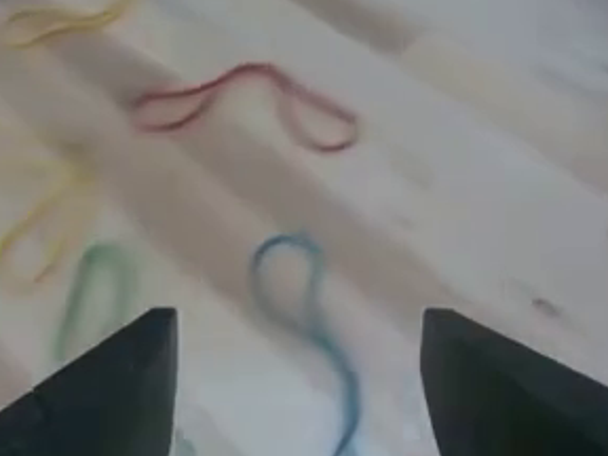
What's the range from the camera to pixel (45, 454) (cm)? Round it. 6 centimeters from the camera.
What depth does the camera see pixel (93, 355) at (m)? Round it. Pixel (93, 355) sits about 0.08 meters away.
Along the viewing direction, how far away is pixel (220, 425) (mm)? Roughly 294 millimeters.
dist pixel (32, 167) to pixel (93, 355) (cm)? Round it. Looks like 31 centimeters.
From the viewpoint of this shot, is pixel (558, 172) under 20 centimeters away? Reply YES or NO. NO
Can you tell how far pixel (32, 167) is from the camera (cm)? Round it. The depth is 36 centimeters.
